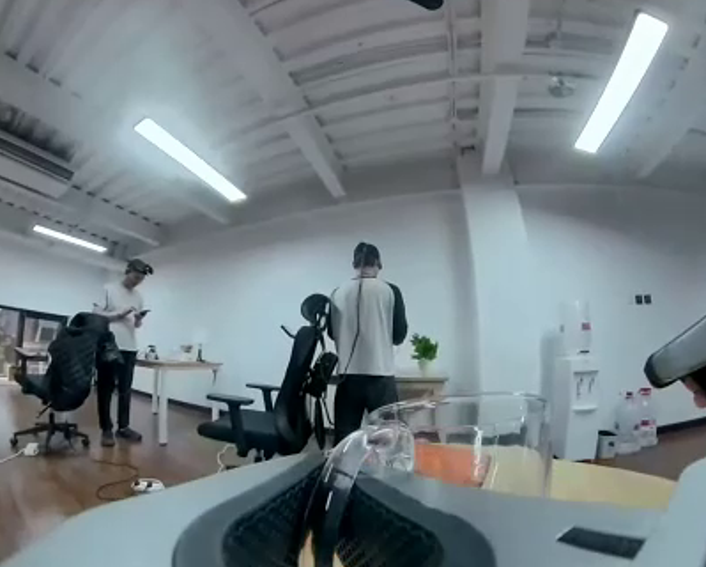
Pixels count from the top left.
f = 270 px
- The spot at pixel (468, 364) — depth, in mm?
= 2399
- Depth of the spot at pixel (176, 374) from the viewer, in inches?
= 131.3
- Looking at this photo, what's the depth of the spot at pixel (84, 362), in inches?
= 50.3
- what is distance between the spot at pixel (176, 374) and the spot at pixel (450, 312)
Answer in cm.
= 382.2
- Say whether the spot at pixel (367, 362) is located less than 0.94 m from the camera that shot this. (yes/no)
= No.
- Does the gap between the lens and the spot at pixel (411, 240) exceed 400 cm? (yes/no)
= No.
